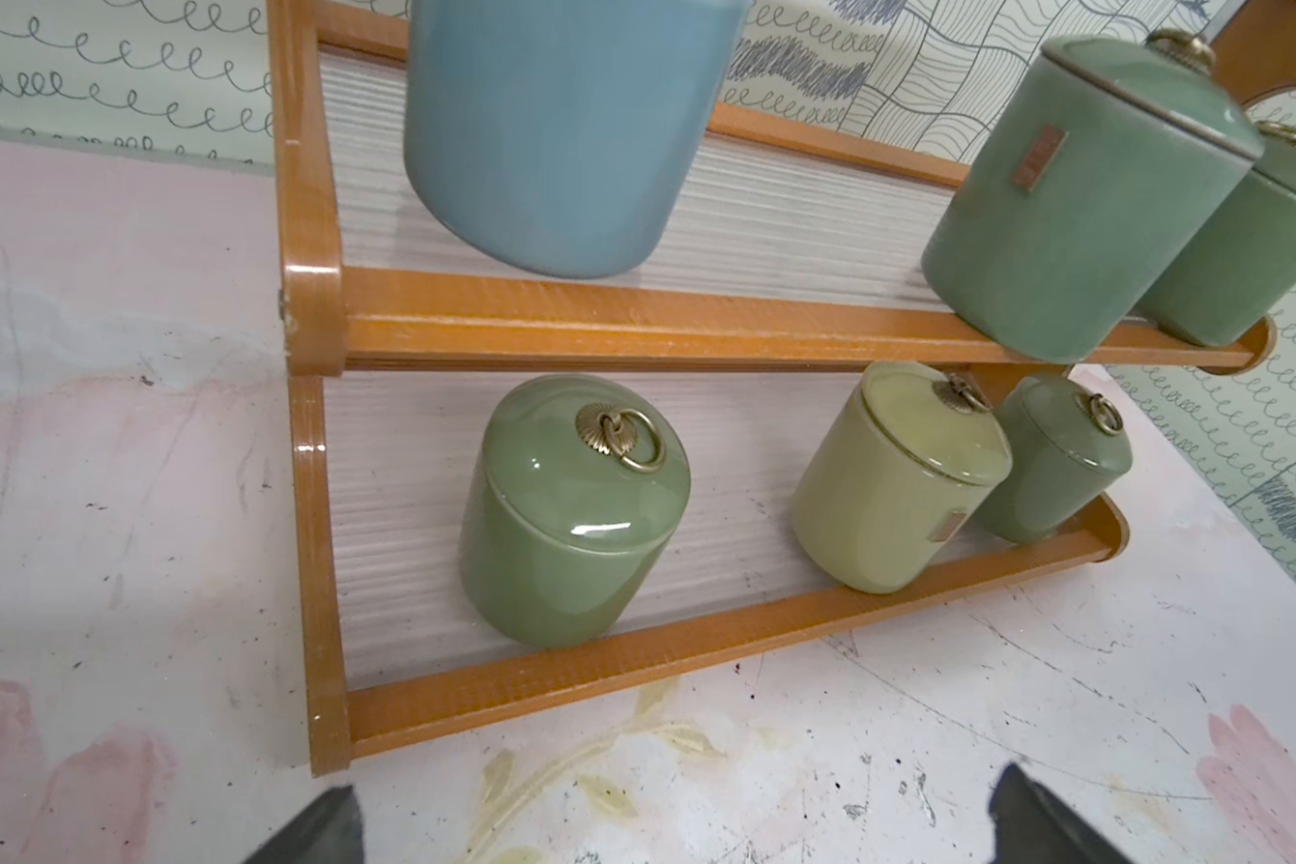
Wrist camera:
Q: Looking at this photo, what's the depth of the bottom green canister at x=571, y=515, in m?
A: 0.207 metres.
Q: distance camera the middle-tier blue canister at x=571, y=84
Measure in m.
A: 0.136 metres.
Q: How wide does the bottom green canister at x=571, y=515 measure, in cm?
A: 6.8 centimetres.
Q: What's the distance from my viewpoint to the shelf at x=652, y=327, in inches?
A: 6.9 inches.
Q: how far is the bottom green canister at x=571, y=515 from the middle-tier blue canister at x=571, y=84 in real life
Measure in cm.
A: 11.5 centimetres.
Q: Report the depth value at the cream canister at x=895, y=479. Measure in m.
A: 0.293 metres.
